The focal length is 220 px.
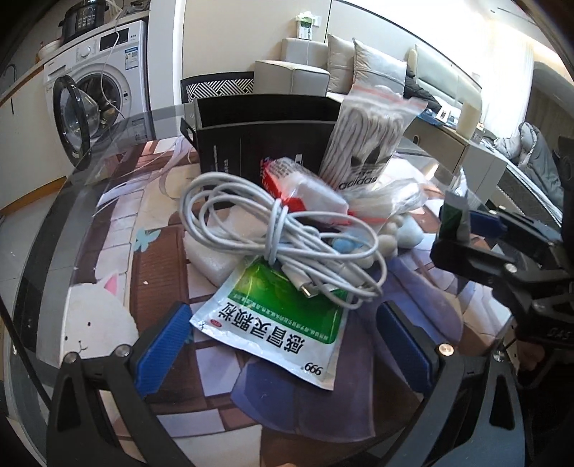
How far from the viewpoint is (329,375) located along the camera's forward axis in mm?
102

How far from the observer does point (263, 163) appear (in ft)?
0.550

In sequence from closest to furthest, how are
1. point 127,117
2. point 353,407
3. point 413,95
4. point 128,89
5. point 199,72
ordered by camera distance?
point 353,407 → point 128,89 → point 127,117 → point 199,72 → point 413,95

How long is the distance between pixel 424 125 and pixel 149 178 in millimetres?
885

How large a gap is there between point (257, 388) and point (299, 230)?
0.088 metres

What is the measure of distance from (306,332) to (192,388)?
0.071 m

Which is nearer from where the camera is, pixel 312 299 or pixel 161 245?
pixel 312 299

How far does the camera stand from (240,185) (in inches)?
4.43

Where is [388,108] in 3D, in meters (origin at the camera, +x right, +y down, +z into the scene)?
(0.077, -0.097, 0.131)

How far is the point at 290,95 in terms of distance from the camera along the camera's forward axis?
0.763ft

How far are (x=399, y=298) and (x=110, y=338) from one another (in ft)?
0.657

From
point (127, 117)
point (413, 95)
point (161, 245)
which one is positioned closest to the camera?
point (161, 245)

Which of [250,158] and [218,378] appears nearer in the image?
[218,378]

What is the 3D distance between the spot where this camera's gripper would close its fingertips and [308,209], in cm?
5.6

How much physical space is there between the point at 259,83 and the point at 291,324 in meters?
1.496

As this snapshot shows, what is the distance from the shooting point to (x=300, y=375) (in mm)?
101

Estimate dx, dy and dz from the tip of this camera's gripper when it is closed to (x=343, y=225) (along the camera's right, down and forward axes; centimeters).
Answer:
(4.0, -4.4, 1.5)

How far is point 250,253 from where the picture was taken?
0.386 ft

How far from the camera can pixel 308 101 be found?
247 millimetres

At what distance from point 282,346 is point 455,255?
107 millimetres

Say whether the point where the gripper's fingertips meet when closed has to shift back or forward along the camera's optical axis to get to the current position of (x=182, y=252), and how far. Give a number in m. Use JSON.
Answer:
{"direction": "forward", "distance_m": 0.019}

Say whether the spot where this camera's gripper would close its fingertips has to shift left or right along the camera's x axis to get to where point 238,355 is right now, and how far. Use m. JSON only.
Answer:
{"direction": "left", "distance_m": 0.026}

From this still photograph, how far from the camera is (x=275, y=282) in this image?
121mm

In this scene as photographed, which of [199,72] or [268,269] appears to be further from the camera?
[199,72]

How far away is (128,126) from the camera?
0.350 metres

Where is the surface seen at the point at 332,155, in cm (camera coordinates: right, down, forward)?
(3.5, -6.2, 15.4)

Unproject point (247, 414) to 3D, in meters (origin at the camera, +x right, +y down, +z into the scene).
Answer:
(-0.020, 0.090, 0.085)
